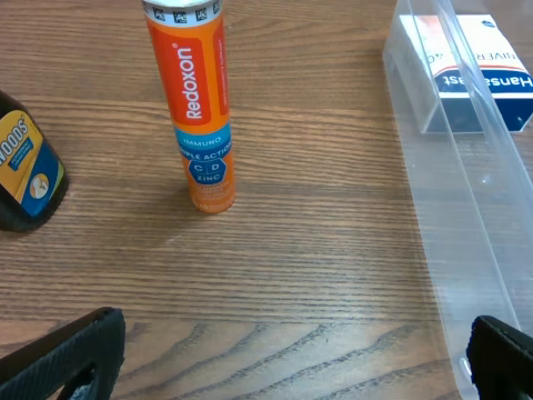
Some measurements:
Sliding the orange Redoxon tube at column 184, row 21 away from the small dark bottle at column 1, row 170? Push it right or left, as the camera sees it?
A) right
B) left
A
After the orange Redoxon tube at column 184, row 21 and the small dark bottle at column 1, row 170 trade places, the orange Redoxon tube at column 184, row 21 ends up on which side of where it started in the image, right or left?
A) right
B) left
B
